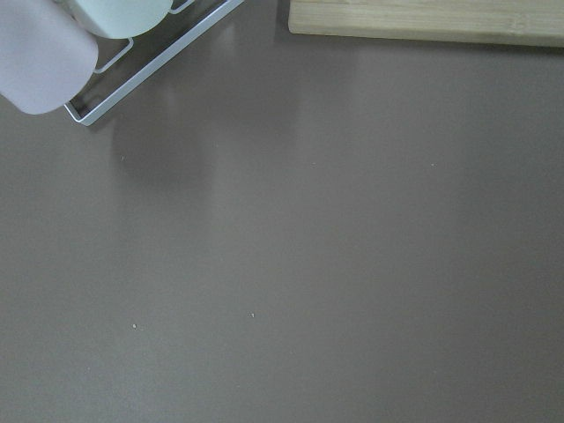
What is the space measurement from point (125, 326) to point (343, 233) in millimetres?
215

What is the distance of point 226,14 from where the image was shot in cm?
37.5

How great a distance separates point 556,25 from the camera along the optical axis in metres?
0.329

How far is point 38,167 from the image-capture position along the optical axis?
15.38 inches

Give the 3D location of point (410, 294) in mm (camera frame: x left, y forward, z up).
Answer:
(-109, 349, -69)

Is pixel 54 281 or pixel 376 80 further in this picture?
pixel 54 281

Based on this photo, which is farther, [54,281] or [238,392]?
[54,281]

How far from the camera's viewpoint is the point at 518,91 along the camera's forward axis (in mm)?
344

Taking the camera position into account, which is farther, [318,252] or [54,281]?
[54,281]

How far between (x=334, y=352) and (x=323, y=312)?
0.115 feet

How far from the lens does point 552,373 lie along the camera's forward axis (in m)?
0.334

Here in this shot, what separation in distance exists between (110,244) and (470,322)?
324 millimetres

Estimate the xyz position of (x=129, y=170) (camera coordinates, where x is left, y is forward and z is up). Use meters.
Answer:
(0.141, 0.380, 0.040)

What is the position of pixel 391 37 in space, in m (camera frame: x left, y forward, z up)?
(-0.094, 0.352, 0.152)

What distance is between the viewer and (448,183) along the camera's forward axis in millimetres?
348

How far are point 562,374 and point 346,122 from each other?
0.275m

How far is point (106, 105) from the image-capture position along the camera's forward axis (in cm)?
38.1

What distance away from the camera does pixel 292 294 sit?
360mm

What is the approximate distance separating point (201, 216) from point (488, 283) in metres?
0.253

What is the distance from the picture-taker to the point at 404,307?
34.9 centimetres

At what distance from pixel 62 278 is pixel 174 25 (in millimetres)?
258
